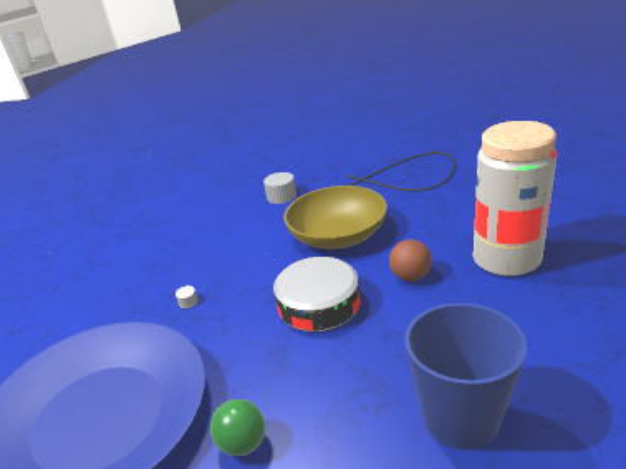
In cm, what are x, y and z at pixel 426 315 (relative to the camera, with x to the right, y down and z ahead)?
(8.3, 6.0, 39.7)

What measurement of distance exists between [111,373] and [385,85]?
2.688 ft

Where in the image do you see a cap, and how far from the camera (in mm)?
(280, 188), 737 mm

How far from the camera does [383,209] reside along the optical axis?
64.1 cm

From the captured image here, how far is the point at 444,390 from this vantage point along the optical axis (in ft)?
1.147

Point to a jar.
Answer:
[514,196]

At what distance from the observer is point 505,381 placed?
344 millimetres

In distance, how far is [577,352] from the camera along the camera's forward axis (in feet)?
1.504

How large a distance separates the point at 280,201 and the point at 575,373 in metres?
0.430

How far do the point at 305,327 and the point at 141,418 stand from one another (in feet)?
0.563

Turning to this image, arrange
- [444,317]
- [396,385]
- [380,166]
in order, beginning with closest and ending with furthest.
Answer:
[444,317] < [396,385] < [380,166]

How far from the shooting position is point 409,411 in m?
0.426

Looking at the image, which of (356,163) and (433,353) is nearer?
(433,353)

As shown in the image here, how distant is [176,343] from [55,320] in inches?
7.36

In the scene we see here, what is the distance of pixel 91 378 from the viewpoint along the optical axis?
49.5cm

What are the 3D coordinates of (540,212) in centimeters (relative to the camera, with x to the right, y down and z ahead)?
(20.9, -1.9, 51.2)

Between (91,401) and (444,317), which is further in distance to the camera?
(91,401)

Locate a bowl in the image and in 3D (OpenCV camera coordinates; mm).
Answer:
(335, 216), at (28, -23, 690)

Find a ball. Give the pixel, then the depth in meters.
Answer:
(237, 428), 0.385 meters

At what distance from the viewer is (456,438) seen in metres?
0.383

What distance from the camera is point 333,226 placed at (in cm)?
67.2
